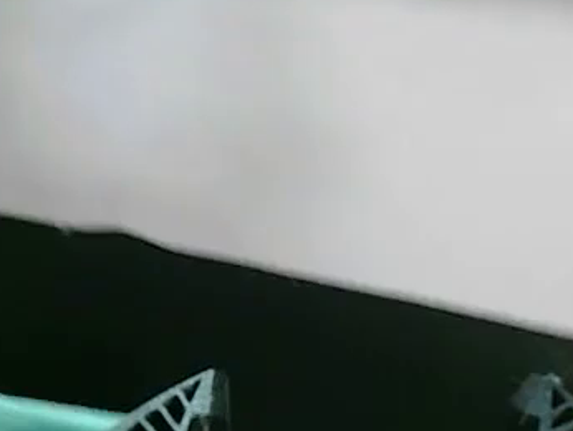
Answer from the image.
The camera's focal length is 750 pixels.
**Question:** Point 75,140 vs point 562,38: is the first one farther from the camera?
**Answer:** Yes

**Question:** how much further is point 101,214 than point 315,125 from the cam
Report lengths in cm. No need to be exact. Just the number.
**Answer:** 11

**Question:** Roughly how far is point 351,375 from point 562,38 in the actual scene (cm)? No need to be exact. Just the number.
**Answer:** 23

